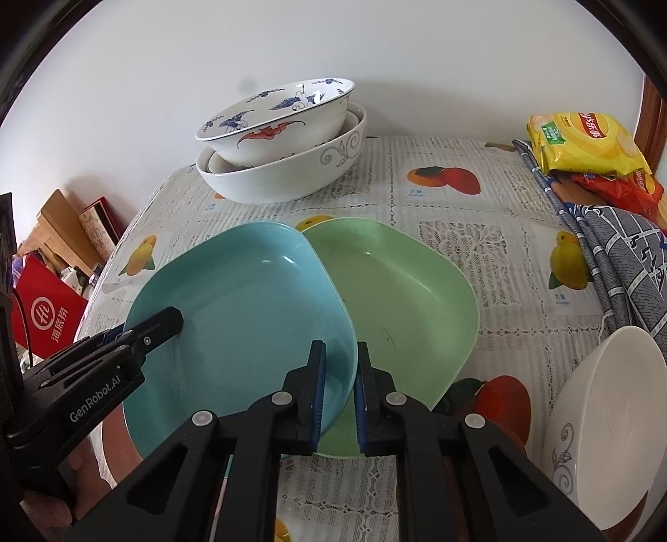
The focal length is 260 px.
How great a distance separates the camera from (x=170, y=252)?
25.8 centimetres

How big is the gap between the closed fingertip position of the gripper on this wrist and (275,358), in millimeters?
37

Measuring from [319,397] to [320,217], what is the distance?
178 mm

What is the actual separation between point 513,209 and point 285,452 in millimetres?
280

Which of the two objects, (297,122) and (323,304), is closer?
(323,304)

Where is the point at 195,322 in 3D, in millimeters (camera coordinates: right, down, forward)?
(-98, 26, 156)

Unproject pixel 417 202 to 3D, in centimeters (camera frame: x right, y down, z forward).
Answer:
(7.7, -7.9, 23.3)

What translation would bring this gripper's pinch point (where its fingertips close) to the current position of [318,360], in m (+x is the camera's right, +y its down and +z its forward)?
(-0.009, -0.006, -0.030)

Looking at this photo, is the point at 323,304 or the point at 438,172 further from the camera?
the point at 438,172

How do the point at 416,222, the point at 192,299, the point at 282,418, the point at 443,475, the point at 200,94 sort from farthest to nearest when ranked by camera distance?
the point at 200,94 > the point at 416,222 > the point at 192,299 > the point at 282,418 > the point at 443,475

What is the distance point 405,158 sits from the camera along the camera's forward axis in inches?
11.25

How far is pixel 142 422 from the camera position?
0.334 ft

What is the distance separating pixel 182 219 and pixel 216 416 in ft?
1.02

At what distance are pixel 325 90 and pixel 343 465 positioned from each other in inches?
14.84

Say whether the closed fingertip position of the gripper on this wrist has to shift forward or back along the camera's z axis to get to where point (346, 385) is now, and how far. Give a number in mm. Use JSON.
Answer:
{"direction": "back", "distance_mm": 31}

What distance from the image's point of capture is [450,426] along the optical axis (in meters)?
0.07

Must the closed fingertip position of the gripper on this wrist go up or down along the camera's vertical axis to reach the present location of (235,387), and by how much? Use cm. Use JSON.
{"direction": "down", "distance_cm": 2.3}

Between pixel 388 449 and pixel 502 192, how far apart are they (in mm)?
283

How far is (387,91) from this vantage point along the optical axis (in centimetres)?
28.4

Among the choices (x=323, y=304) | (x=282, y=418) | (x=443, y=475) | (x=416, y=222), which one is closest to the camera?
(x=443, y=475)

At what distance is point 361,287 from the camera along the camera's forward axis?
0.19m

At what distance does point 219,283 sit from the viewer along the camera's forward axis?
16.6 centimetres

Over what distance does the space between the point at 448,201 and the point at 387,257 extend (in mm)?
105

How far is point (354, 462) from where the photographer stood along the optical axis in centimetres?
12.6

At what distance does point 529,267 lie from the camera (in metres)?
0.18

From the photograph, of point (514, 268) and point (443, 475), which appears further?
point (514, 268)

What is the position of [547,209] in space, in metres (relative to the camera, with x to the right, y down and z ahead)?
(0.236, -0.085, 0.210)
